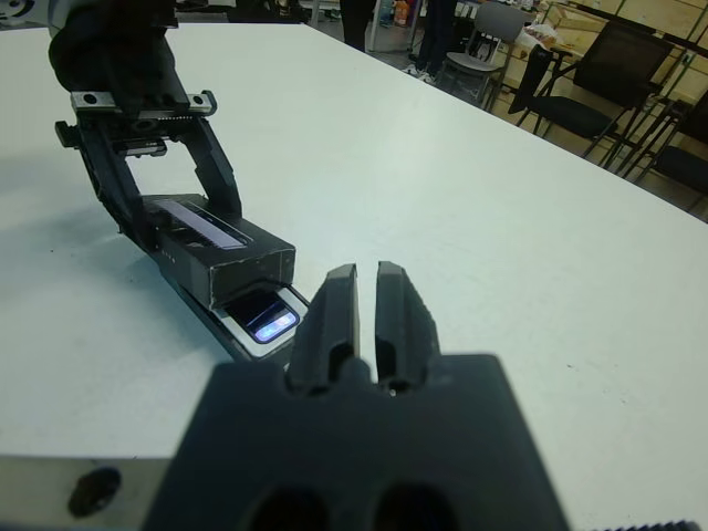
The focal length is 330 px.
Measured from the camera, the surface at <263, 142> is 37.2 cm away.
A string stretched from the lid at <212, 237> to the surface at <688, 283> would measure 46.0 cm.
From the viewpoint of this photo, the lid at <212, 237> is 19.2 cm away.
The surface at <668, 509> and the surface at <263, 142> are 45.1 cm apart.
